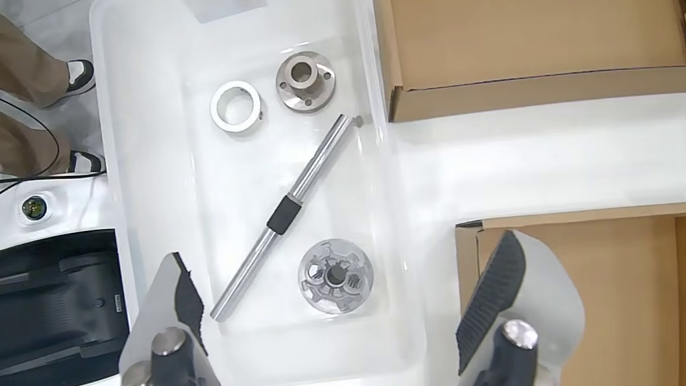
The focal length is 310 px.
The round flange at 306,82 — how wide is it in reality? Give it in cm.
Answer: roughly 5.8 cm
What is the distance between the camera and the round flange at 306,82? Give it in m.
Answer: roughly 0.290 m
